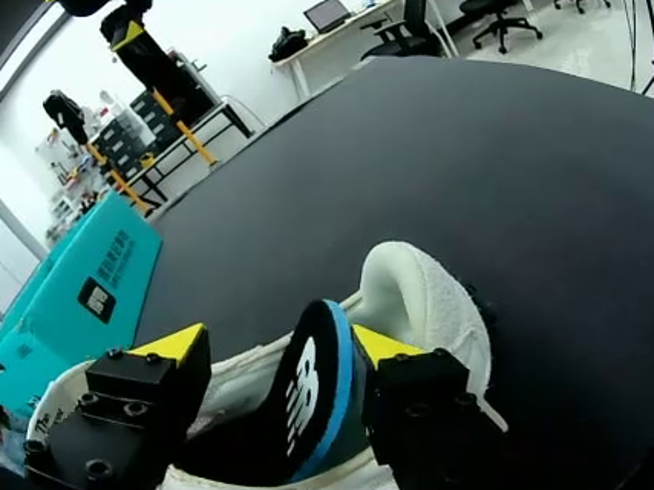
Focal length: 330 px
depth reading for the spot at pixel [58, 235] ... 2.46 meters
the spot at pixel [256, 80] or the spot at pixel [225, 106] in front ... the spot at pixel [225, 106]
front-most of the spot at pixel [351, 213], the spot at pixel [493, 323] ... the spot at pixel [493, 323]
the spot at pixel [89, 130] z-depth ... 2.28 meters
estimated 3D distance, the spot at pixel [14, 160] to the spot at pixel [58, 235] ... 1.07 meters
the spot at pixel [14, 160] camera depth ... 2.18 meters
the spot at pixel [493, 323] to the spot at pixel [89, 130] dist ... 3.29 meters
